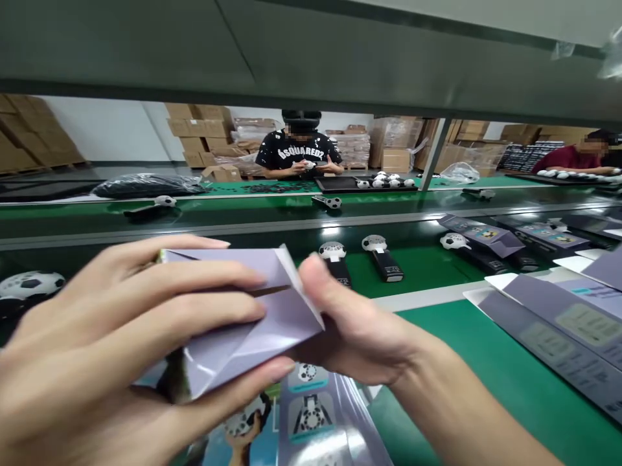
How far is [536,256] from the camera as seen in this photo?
466mm

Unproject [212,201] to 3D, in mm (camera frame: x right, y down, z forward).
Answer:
(-501, -216, 1143)

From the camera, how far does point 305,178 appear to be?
143.3 centimetres

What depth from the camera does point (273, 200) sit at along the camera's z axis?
148.4 cm

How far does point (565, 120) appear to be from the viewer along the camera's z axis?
4.681ft

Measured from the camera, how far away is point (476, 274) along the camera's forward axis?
0.411 metres

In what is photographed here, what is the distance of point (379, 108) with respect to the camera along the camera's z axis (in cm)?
83.6

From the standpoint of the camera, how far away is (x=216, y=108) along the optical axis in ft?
16.187

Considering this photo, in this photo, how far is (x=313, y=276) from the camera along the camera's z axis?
3.74 inches

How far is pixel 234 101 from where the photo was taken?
0.978m

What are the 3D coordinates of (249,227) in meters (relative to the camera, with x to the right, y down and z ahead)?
(-0.374, -0.047, 1.346)
